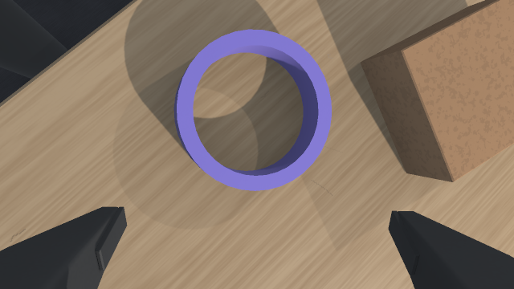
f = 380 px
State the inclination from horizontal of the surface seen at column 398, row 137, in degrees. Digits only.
90
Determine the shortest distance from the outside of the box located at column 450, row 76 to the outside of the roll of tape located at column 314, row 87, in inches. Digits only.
1.6
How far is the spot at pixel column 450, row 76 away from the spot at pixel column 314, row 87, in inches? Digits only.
3.2
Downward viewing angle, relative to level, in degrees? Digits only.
74
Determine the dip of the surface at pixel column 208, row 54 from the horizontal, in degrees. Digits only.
0
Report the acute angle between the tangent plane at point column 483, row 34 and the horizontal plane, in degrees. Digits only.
0
